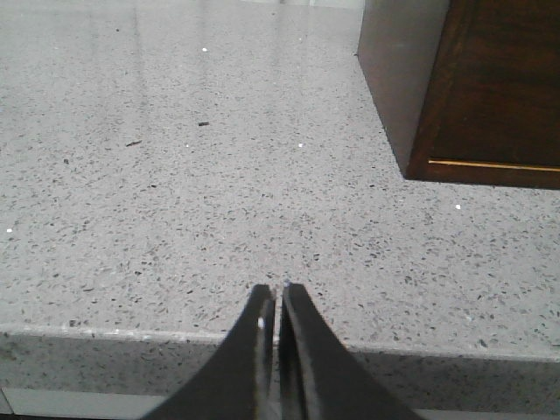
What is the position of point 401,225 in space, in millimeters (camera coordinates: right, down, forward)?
(64, 17, 228)

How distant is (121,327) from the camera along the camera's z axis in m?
0.168

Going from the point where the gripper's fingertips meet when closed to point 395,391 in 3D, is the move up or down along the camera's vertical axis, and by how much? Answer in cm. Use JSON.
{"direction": "down", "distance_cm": 4.7}

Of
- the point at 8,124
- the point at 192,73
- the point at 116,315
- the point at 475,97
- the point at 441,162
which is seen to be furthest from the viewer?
the point at 192,73

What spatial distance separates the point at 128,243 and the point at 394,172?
0.162 meters

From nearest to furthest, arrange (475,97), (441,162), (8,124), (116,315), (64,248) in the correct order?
(116,315) < (64,248) < (475,97) < (441,162) < (8,124)

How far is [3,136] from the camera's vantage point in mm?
285

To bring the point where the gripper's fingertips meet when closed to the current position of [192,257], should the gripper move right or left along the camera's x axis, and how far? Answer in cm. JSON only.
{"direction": "left", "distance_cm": 4.0}

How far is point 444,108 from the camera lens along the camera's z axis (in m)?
0.237

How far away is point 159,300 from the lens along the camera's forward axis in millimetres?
180

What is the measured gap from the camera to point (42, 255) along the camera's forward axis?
0.648 ft

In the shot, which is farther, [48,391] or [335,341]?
[48,391]

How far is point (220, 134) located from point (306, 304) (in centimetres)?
22.0

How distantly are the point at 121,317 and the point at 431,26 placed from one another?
0.208m

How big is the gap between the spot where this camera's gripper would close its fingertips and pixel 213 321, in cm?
6.5

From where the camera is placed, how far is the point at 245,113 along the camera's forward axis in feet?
1.103

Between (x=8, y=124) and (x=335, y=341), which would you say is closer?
(x=335, y=341)

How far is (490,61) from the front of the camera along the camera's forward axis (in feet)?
0.728

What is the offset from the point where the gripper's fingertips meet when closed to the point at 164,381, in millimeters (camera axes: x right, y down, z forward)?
(-46, 44, 60)

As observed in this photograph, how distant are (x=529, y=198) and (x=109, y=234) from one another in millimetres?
234

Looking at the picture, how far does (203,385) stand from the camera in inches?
2.70

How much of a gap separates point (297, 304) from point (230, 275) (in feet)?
0.324

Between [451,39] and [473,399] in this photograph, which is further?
[451,39]

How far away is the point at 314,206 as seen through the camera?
23.8 cm

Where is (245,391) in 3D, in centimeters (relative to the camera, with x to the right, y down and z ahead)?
(-0.5, 3.1, 6.7)

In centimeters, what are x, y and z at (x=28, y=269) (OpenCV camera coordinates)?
(-11.0, 3.3, 19.1)
